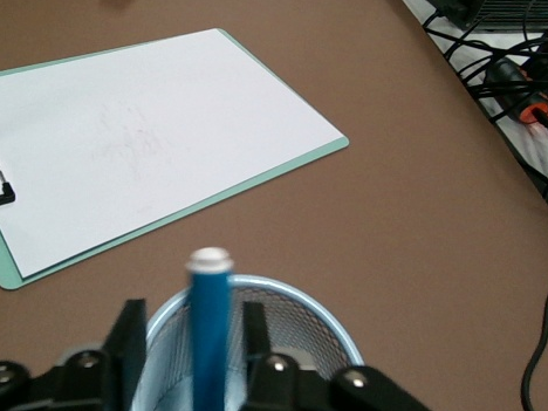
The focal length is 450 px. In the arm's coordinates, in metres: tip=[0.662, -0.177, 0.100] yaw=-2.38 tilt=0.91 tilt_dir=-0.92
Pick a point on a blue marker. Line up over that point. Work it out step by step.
Blue marker: at (210, 350)
Where the gripper would land: (196, 328)
Offset right in the picture ≈ 0.003 m
Offset up in the picture ≈ -0.014 m
Picture right, in the arm's axes = (cos(yaw), sin(yaw)) = (cos(-2.38), sin(-2.38)) = (-0.724, -0.690)
Picture up, in the arm's axes = (-sin(yaw), cos(yaw)) = (0.690, -0.724)
Move = offset right × picture right + offset up × picture up = 0.003 × (-0.724, -0.690) + (-0.014) × (0.690, -0.724) = (-0.012, 0.008) m
New position = tip + move = (0.662, -0.177) + (-0.012, 0.008) = (0.650, -0.169) m
Length of the move = √((-0.012)² + 0.008²) = 0.014 m
Already lined up (within 0.02 m)? 0.014 < 0.02, so yes
